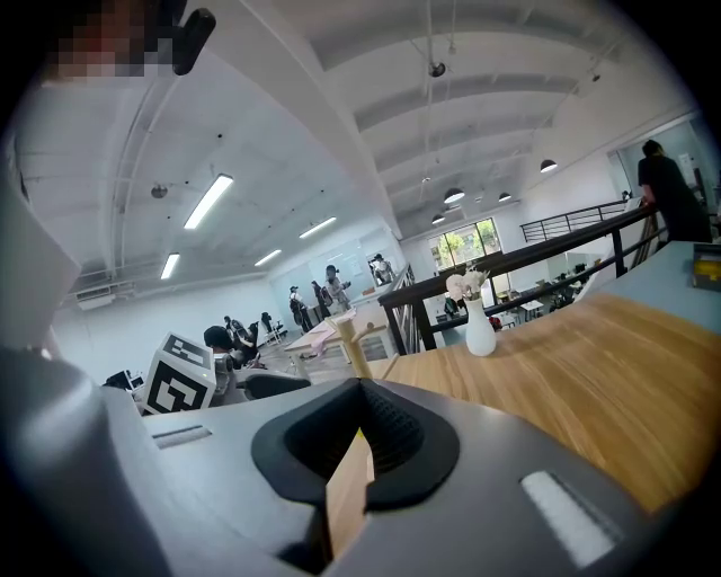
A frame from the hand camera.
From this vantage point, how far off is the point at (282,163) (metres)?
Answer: 2.63 m
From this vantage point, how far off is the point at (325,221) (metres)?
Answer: 4.45 m
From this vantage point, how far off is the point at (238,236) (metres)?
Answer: 4.36 m
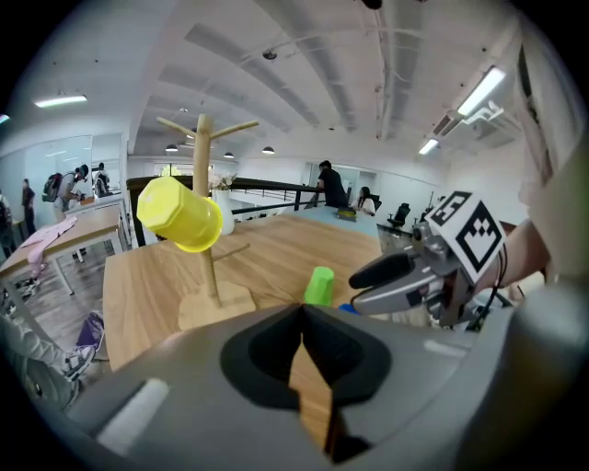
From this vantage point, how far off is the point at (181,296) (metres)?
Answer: 0.25 m
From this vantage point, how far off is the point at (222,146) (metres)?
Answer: 6.09 m
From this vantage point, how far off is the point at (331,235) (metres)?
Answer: 0.81 m
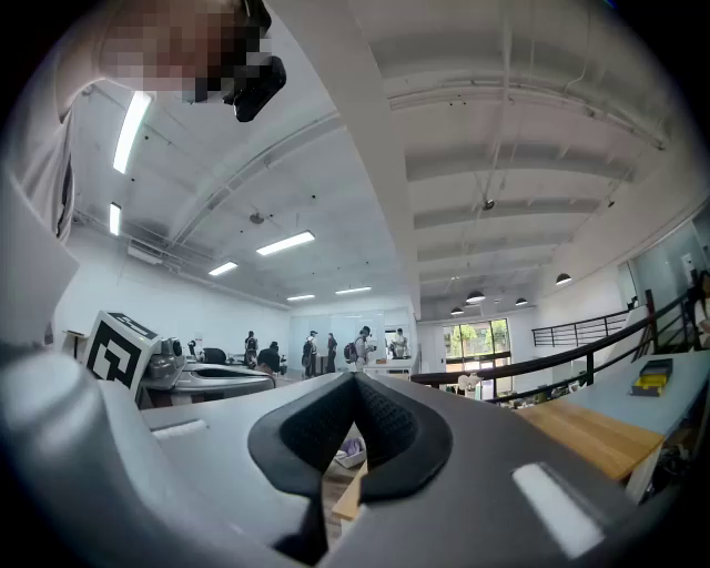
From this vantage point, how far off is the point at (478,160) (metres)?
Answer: 1.86 m
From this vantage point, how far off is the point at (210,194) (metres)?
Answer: 2.05 m
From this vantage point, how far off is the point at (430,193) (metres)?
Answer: 2.74 m
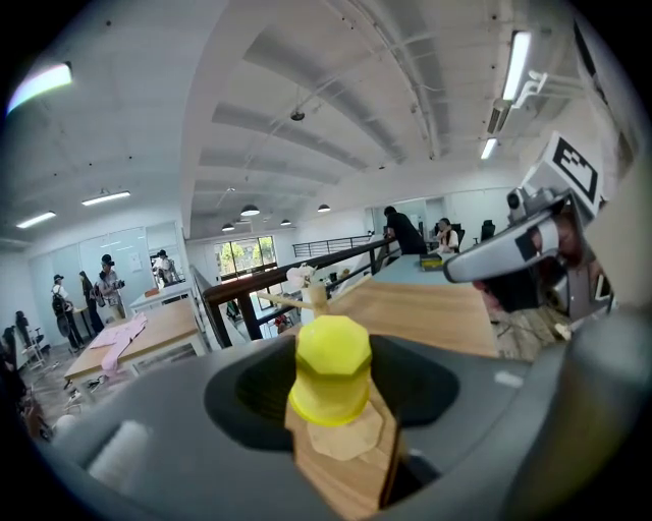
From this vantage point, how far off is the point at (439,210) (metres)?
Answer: 4.74 m
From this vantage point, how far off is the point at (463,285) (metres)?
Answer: 0.79 m
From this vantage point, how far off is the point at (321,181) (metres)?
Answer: 5.62 m
